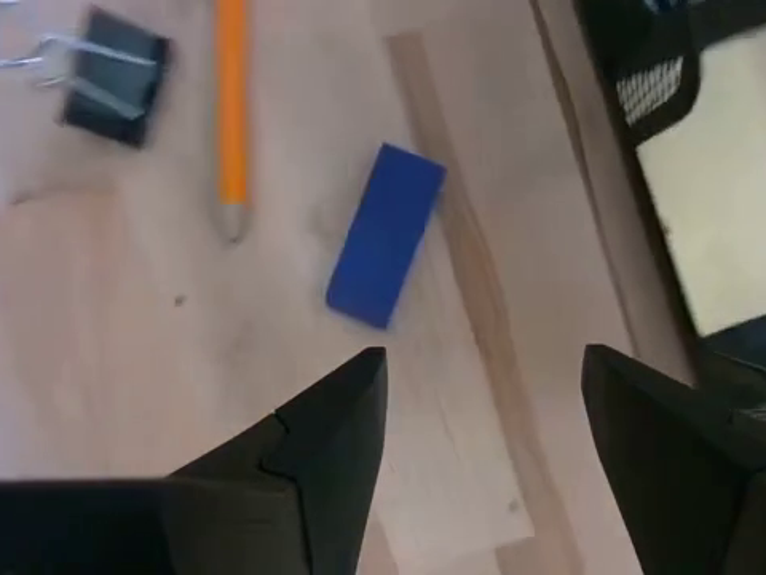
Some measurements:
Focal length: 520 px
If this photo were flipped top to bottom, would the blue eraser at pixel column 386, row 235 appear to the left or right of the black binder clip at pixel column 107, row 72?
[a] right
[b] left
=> a
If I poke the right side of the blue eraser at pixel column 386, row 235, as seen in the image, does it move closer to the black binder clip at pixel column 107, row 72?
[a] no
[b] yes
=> b
